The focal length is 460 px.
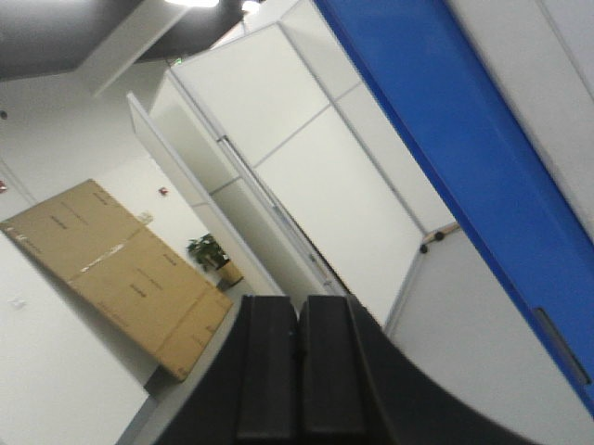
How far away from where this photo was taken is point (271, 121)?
2.320 metres

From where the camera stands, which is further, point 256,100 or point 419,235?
point 419,235

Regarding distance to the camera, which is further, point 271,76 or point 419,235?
point 419,235

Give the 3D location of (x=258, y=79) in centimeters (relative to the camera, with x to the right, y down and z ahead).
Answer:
(-19.5, -65.3, 234.1)

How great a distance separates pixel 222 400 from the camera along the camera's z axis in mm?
76

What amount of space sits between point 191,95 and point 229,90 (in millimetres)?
202

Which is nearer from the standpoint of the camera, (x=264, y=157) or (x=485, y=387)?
(x=485, y=387)

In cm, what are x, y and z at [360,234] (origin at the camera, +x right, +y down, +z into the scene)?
(35.2, 14.8, 253.5)

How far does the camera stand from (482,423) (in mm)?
68

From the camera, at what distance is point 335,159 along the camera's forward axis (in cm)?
257.1

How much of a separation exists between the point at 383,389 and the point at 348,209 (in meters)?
2.467

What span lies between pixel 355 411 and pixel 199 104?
2.134 m

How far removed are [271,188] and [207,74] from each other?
0.611 meters

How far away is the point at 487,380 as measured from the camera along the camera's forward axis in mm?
1805

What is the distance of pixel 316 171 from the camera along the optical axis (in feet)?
7.991

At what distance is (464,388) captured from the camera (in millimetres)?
1825

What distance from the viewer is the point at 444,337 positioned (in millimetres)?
2198
